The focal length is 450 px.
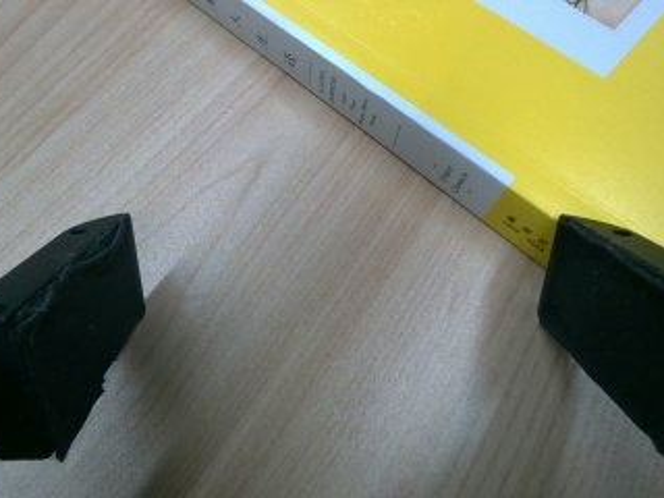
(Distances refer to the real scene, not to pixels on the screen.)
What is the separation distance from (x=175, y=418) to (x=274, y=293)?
33 mm

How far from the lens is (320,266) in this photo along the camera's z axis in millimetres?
104

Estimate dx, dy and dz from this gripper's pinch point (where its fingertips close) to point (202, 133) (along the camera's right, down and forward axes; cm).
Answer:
(-3.8, -3.2, 0.4)

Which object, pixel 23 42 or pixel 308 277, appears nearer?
pixel 308 277

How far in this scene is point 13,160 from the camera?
0.360ft

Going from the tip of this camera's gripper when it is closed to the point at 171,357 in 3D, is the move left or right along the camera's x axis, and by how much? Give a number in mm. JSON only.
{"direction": "left", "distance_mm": 38}

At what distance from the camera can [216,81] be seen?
123 millimetres

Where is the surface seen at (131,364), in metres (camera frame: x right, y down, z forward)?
(-0.042, 0.024, 0.093)

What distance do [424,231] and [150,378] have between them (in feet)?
0.228

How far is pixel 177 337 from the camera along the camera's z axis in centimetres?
9.6

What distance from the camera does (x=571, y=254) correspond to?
0.082 meters

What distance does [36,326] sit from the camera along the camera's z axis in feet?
0.189

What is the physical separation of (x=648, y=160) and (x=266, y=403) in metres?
0.097

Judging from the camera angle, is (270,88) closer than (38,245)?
No

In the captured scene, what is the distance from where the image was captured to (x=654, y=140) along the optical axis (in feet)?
0.336

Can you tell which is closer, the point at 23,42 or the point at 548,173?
the point at 548,173

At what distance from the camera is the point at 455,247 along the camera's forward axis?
10.7 centimetres

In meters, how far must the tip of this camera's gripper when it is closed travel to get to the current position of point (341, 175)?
0.021

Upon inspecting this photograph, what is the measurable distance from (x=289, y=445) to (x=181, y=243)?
51 mm

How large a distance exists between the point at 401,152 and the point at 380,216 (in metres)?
0.018

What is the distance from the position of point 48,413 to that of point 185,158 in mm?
70

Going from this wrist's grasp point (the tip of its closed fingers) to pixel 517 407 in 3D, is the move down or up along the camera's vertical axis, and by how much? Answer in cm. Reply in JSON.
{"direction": "down", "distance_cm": 3.1}

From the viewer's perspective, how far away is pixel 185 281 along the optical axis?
10.0 cm

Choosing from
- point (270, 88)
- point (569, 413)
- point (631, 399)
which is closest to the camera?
point (631, 399)

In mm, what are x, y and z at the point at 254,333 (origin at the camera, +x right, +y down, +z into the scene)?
(-17, 18, 97)

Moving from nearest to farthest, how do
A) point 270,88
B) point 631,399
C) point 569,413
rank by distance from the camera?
point 631,399 → point 569,413 → point 270,88

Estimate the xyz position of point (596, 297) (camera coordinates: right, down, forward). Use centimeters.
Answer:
(4.4, 0.8, 7.7)
